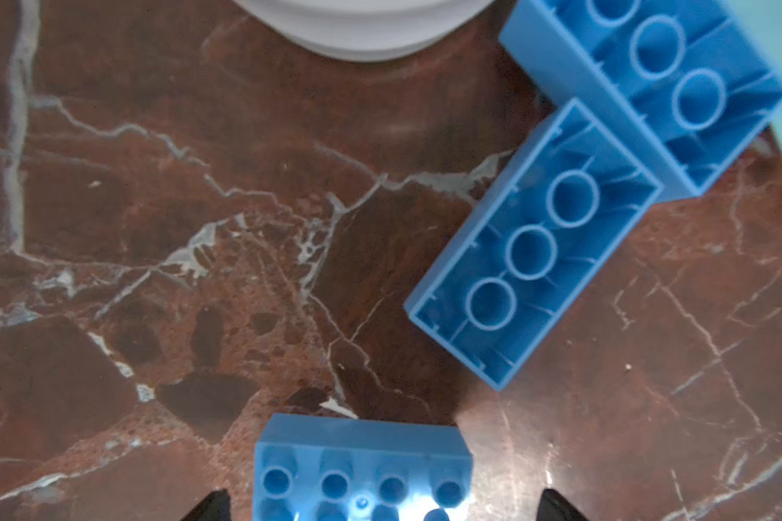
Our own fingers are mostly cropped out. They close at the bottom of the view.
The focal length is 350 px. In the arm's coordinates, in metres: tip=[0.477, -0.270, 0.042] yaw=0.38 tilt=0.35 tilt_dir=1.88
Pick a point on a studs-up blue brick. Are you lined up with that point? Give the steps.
Studs-up blue brick: at (362, 488)
Going straight down, the gripper lands at: (379, 500)
Gap right in the picture ≈ -0.005 m
Gap up in the picture ≈ 0.002 m
Picture right, in the arm's axes = (cos(yaw), sin(yaw)) = (cos(0.38), sin(0.38)) = (0.929, 0.371)
Picture up, in the arm's axes = (-sin(yaw), cos(yaw)) = (-0.371, 0.929)
Move = gap right * picture right + gap up * picture up = -0.005 * (0.929, 0.371) + 0.002 * (-0.371, 0.929) = (-0.005, 0.000) m
New position = tip + move = (0.477, -0.270) + (-0.005, 0.000) = (0.472, -0.270) m
Distance to move = sqrt((-0.005)^2 + 0.000^2) = 0.005 m
Lined up (within 0.02 m)? 0.005 < 0.02, so yes
